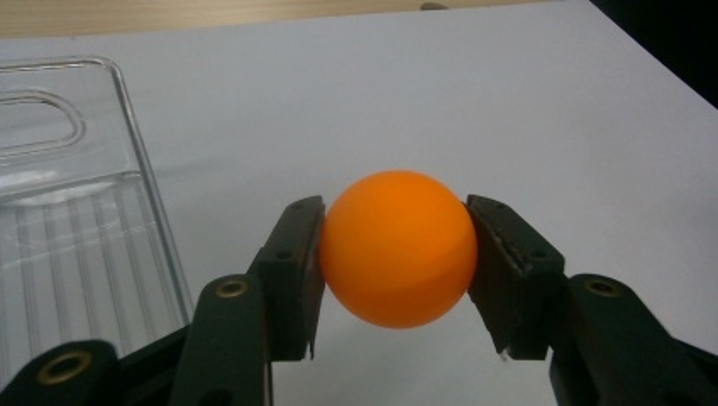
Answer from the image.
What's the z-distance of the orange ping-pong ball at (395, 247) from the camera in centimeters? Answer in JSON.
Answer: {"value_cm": 7.7}
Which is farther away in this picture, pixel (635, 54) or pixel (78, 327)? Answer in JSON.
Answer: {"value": "pixel (635, 54)"}
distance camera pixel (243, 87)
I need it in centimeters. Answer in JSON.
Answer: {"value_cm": 25.5}
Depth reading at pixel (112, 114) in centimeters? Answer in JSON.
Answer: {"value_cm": 21.4}
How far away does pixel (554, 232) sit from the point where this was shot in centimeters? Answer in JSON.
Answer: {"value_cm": 26.3}
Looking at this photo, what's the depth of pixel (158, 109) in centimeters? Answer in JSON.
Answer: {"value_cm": 22.5}
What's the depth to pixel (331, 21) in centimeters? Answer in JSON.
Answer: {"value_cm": 32.1}
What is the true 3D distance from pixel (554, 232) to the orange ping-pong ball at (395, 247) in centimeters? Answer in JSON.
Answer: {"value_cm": 22.8}
